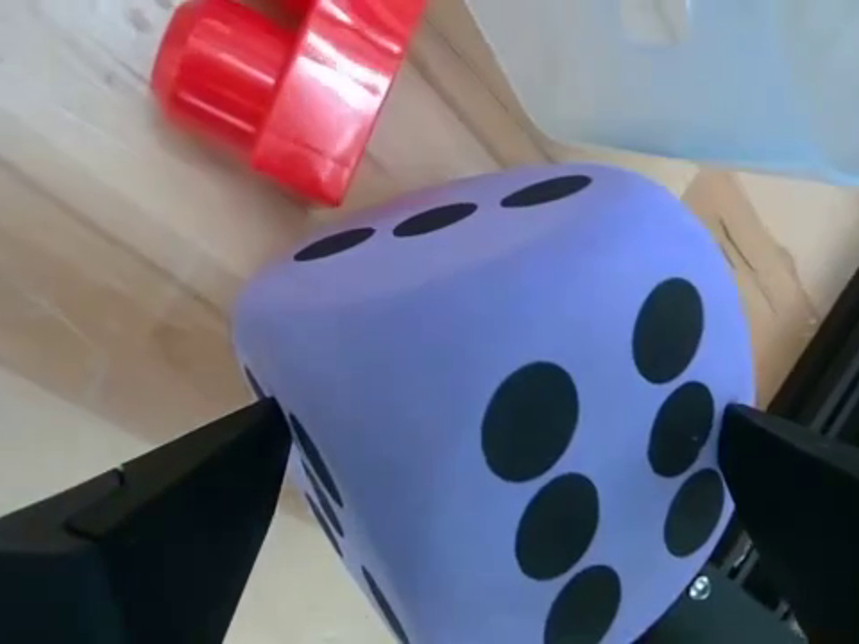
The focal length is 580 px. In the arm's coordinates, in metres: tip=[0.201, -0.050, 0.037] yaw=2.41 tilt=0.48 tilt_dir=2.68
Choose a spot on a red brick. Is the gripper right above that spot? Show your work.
Red brick: pixel (281, 81)
Going straight down, the gripper lands at: (507, 422)
Offset right in the image ≈ -0.033 m
Offset up in the image ≈ 0.062 m
Image right, in the arm's axes = (cos(yaw), sin(yaw)) = (cos(2.41), sin(2.41)) = (-0.744, 0.668)
Image up, in the arm's axes = (-sin(yaw), cos(yaw)) = (-0.668, -0.744)
Move = offset right × image right + offset up × image up = -0.033 × (-0.744, 0.668) + 0.062 × (-0.668, -0.744) = (-0.017, -0.068) m
Goal = tip + move = (0.201, -0.050) + (-0.017, -0.068) = (0.184, -0.118) m
Length of the move = √((-0.017)² + (-0.068)²) = 0.070 m
Lined up (within 0.02 m)? 0.070 ≥ 0.02, so no
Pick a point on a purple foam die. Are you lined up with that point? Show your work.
Purple foam die: pixel (487, 394)
Going straight down, the gripper lands at: (507, 422)
Offset right in the image ≈ -0.018 m
Offset up in the image ≈ 0.017 m
Image right, in the arm's axes = (cos(yaw), sin(yaw)) = (cos(2.41), sin(2.41)) = (-0.744, 0.668)
Image up, in the arm's axes = (-sin(yaw), cos(yaw)) = (-0.668, -0.744)
Move = offset right × image right + offset up × image up = -0.018 × (-0.744, 0.668) + 0.017 × (-0.668, -0.744) = (0.002, -0.025) m
Goal = tip + move = (0.201, -0.050) + (0.002, -0.025) = (0.203, -0.075) m
Length of the move = √(0.002² + (-0.025)²) = 0.025 m
Lined up (within 0.02 m)? 0.025 ≥ 0.02, so no
